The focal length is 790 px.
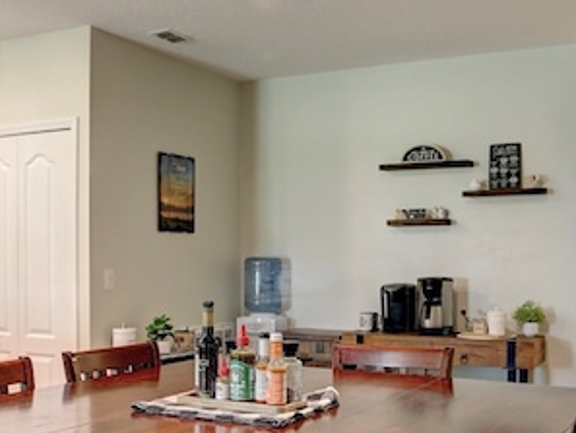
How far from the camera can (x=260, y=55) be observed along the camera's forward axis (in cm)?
491

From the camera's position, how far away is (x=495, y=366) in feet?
14.2

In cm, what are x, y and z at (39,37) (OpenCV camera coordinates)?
(-137, -98, 439)

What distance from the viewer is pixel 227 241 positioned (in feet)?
17.9

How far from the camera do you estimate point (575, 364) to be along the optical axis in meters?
4.64

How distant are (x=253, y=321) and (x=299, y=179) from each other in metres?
1.04

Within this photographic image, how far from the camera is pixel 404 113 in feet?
17.0

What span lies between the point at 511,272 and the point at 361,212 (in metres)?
1.04

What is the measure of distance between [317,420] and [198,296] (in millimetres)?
3273

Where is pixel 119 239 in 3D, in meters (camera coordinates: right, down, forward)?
(-0.95, 0.13, 4.42)

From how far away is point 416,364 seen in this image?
272 cm

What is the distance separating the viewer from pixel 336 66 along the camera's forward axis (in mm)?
5252

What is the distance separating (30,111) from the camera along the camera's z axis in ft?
14.5

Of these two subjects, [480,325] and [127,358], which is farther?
[480,325]

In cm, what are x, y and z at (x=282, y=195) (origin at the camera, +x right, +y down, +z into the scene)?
(-4, -14, 551)

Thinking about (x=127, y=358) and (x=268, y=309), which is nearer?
(x=127, y=358)

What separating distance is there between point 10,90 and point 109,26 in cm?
73

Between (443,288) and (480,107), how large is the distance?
1136 mm

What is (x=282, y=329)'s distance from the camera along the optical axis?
208 inches

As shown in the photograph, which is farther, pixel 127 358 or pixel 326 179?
pixel 326 179

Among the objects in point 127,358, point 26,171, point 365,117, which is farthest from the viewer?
point 365,117

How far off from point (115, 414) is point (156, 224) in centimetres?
283

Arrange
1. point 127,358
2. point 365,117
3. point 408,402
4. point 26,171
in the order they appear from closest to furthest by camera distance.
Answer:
point 408,402, point 127,358, point 26,171, point 365,117
